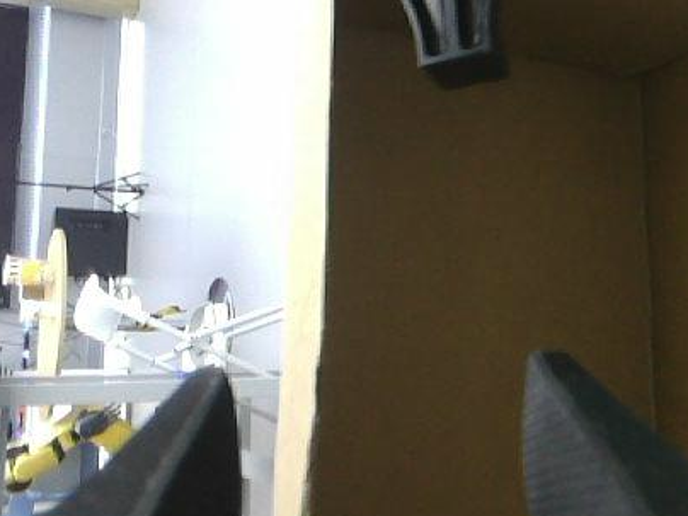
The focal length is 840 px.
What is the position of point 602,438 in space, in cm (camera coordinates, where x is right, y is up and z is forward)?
(2.8, -1.9, 9.2)

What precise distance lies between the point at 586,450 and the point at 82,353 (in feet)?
12.975

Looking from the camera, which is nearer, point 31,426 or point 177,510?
point 177,510

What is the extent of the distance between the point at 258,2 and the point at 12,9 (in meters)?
2.261

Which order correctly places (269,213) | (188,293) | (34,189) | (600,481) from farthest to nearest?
(34,189), (188,293), (269,213), (600,481)

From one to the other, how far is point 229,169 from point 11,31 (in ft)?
7.499

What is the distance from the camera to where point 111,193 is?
5.257 m

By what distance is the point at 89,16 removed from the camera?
17.299 ft

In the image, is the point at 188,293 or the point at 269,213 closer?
the point at 269,213

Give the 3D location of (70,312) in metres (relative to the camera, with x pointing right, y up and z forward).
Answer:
(-1.044, -0.205, 3.294)

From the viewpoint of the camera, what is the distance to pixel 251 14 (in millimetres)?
3590

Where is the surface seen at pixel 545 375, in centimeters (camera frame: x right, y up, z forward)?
(2.6, -1.5, 11.0)

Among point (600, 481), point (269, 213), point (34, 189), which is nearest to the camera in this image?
point (600, 481)

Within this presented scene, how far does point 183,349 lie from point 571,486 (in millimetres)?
2485

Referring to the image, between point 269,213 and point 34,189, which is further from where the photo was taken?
point 34,189

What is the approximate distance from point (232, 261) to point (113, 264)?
1.828 m

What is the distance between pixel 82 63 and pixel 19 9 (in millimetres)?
467

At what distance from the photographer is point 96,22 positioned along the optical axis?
5.279 meters

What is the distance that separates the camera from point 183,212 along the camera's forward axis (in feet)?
13.718

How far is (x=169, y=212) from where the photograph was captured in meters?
4.394

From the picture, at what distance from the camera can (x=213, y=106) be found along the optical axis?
393.2 cm

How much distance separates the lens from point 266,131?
3.294 m

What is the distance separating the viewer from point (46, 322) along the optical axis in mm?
3285
